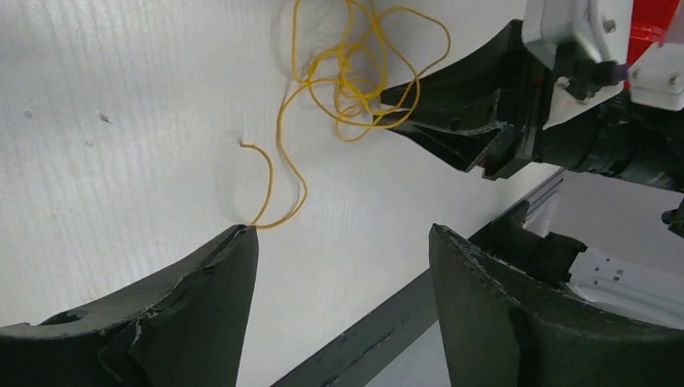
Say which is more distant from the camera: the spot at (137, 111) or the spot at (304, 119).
the spot at (304, 119)
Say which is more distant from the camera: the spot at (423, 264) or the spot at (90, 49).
the spot at (423, 264)
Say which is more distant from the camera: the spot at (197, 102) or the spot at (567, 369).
the spot at (197, 102)
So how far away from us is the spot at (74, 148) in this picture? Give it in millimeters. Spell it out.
one hundred ninety-seven millimetres
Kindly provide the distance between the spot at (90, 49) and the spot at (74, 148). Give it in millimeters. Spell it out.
forty-four millimetres
